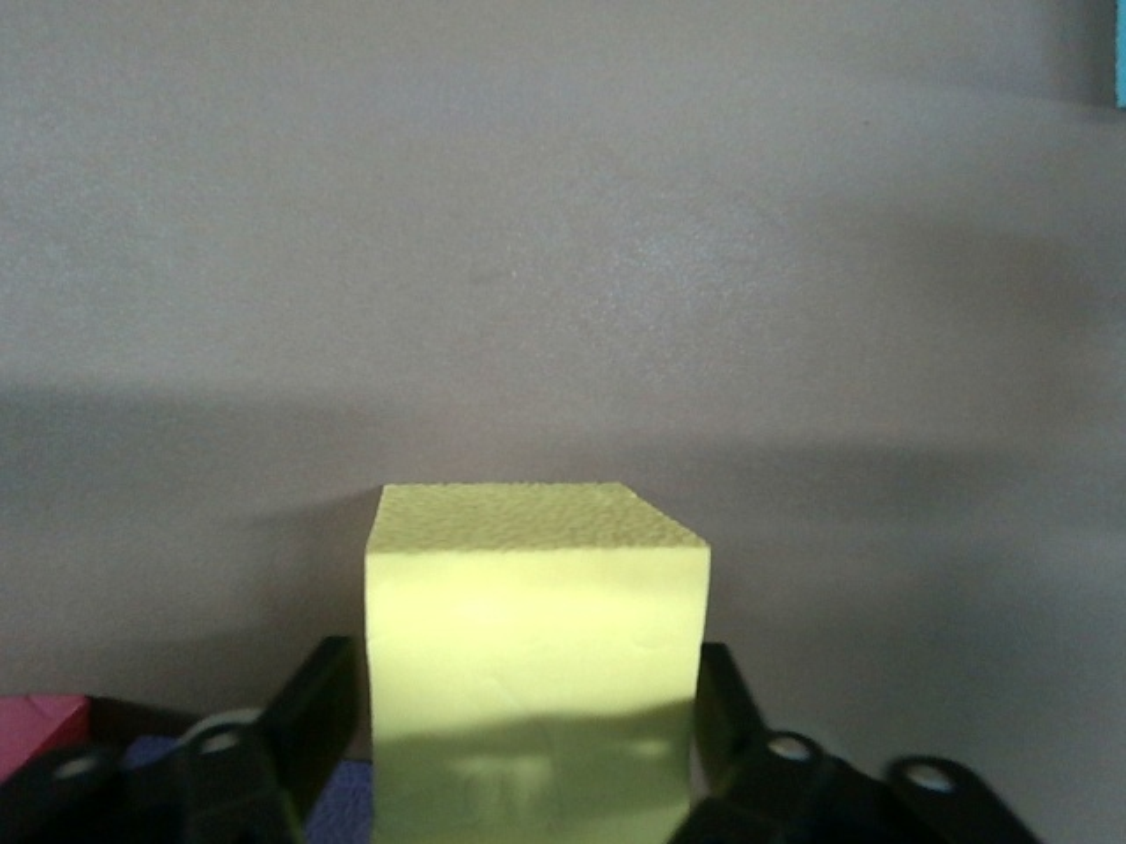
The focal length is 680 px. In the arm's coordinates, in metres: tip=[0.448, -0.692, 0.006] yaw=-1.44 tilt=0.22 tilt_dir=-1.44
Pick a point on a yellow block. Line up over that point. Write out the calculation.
Yellow block: at (539, 660)
Where the gripper would land: (525, 687)
Offset right in the image ≈ -0.004 m
Offset up in the image ≈ 0.027 m
Image right, in the arm's axes = (cos(yaw), sin(yaw)) = (cos(-1.44), sin(-1.44)) = (0.130, -0.991)
Image up, in the arm's axes = (-sin(yaw), cos(yaw)) = (0.991, 0.130)
Move = offset right × image right + offset up × image up = -0.004 × (0.130, -0.991) + 0.027 × (0.991, 0.130) = (0.026, 0.007) m
New position = tip + move = (0.448, -0.692) + (0.026, 0.007) = (0.474, -0.685) m
Length of the move = √(0.026² + 0.007²) = 0.027 m
Lined up already (within 0.02 m)? 0.027 ≥ 0.02, so no
